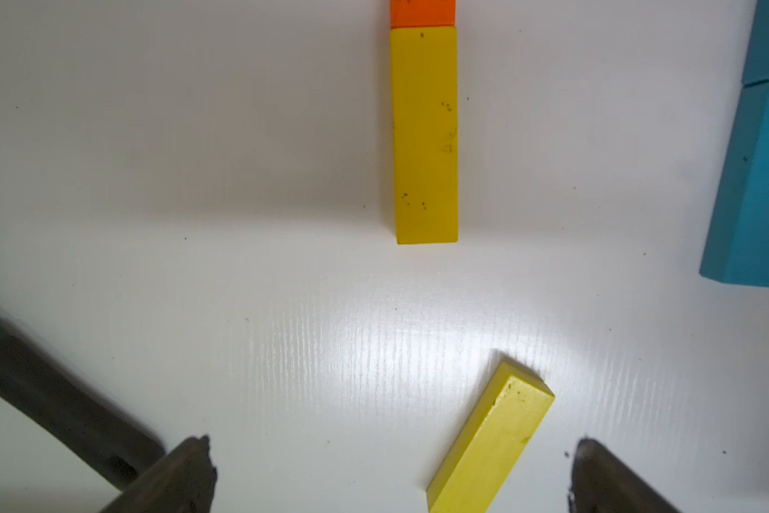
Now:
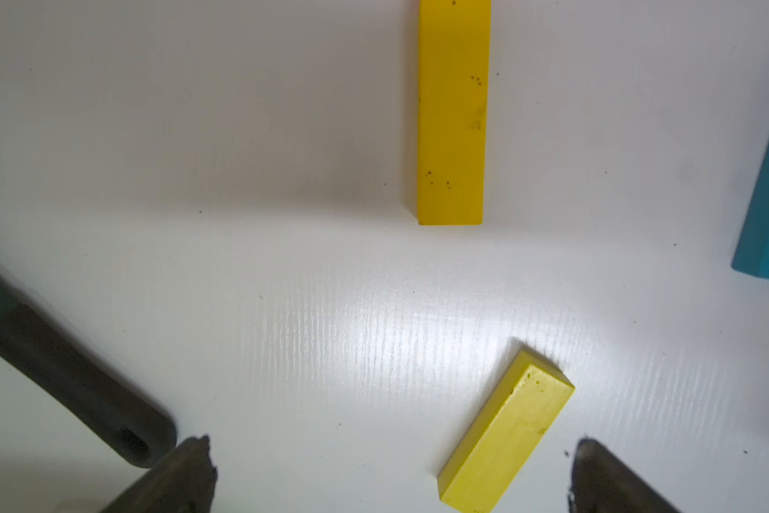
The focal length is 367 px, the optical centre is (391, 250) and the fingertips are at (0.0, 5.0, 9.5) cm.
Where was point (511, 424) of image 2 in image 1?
[495, 435]
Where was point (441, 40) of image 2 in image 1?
[412, 69]
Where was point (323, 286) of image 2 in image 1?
[307, 305]
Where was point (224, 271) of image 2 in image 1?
[210, 294]
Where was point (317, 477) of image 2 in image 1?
[308, 495]
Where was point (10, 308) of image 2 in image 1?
out of view
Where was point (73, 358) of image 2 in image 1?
[61, 387]
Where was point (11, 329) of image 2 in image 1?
out of view
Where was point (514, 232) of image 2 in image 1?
[490, 244]
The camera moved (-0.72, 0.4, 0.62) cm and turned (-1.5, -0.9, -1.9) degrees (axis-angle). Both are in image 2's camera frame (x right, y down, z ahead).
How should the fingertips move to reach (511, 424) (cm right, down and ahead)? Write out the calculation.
Same point in image 1: (495, 435)
Lens distortion: small
With the camera's turn undone = (495, 435) rotated by (1.5, 0.9, 1.9) degrees = (494, 427)
Parallax in x = 494 - 511 = -17 px
Pixels from centre = 494 - 391 = 103 px
Depth = (focal length * move right - pixels from centre * move ahead) / parallax = (367 * (-0.72) - 103 * 0.62) / (-17) = (-264.24 - 63.86) / (-17) = -328.1 / (-17) = 19.3 cm
Right of the camera: about 6.3 cm
Down from the camera: about 8.6 cm
From the fingertips = (right, down, depth) - fingertips = (6.3, 8.6, 19.3) - (0.0, 5.0, 9.5) = (6.3, 3.6, 9.8) cm
Would closing now pinch that exact spot? no
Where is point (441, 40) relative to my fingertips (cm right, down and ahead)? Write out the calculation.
Same point in image 1: (412, 69)
Lens distortion: small, but non-square pixels can throw off triangulation
Depth by eye: about 15.5 cm
Right of the camera: about 2.1 cm
Down from the camera: about -8.3 cm
From the fingertips = (right, down, depth) - fingertips = (2.1, -8.3, 15.5) - (0.0, 5.0, 9.5) = (2.1, -13.3, 6.0) cm
Would closing now pinch that exact spot? no
